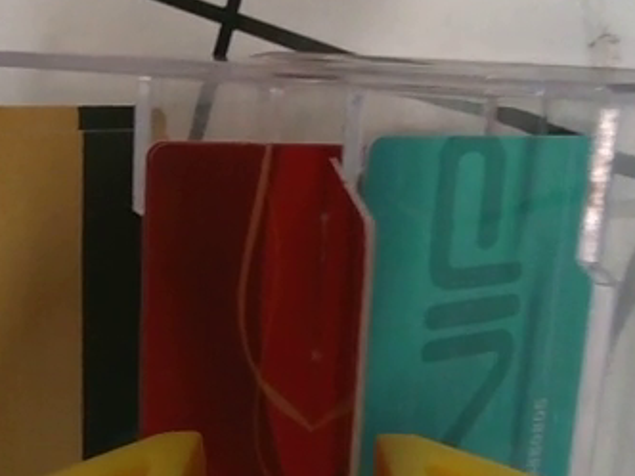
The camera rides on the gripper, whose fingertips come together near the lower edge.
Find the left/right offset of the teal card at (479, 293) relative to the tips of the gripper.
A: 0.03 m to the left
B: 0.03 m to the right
B
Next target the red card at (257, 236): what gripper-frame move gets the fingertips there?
0.00 m to the left, 0.02 m up and 0.03 m forward
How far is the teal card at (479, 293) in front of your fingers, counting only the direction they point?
0.03 m
